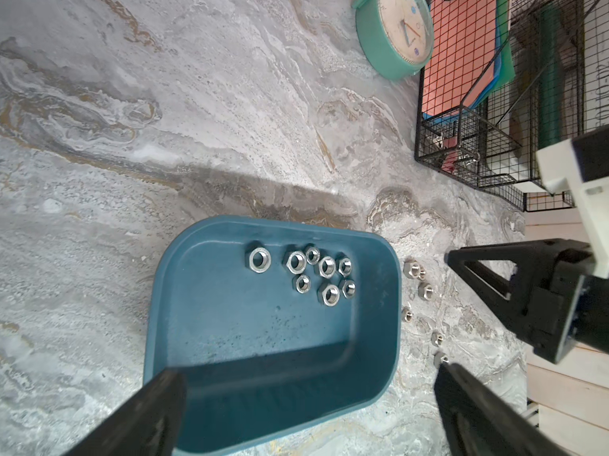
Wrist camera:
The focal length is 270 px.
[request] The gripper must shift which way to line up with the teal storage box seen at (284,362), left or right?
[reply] left
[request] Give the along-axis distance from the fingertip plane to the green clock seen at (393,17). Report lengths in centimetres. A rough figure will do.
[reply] about 38 cm
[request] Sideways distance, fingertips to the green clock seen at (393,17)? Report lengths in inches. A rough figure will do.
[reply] right 4 in
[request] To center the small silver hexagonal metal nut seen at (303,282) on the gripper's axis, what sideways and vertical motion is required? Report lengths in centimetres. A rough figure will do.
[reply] left 1 cm; down 11 cm
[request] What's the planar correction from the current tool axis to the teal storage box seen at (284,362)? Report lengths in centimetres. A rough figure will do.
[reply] left 3 cm; down 17 cm
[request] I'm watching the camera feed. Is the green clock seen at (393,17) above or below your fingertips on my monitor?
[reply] above
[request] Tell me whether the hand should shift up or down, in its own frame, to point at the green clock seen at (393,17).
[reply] up
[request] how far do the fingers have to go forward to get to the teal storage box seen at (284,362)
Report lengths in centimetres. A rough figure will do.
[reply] about 13 cm
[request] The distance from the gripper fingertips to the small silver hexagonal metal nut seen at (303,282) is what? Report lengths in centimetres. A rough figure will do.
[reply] about 21 cm
